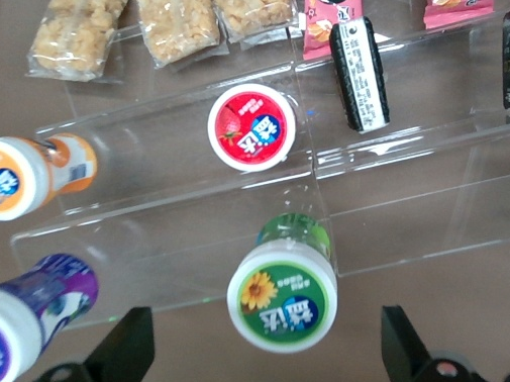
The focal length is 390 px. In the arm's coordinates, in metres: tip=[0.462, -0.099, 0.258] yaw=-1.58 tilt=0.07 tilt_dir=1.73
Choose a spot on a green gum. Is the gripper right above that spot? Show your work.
Green gum: at (282, 295)
Spot straight below the gripper: (280, 276)
Offset right in the image ≈ 0.001 m
Offset up in the image ≈ -0.009 m
Image right, in the arm's axes = (cos(yaw), sin(yaw)) = (cos(-1.58), sin(-1.58)) = (-0.009, -1.000)
Image up, in the arm's axes = (-sin(yaw), cos(yaw)) = (1.000, -0.009)
Move = offset right × image right + offset up × image up = 0.001 × (-0.009, -1.000) + (-0.009) × (1.000, -0.009) = (-0.009, -0.001) m
Goal = tip + move = (0.462, -0.099) + (-0.009, -0.001) = (0.453, -0.100) m
Distance to move = √((-0.009)² + (-0.001)²) = 0.009 m
Lined up (within 0.02 m)? 0.009 < 0.02, so yes
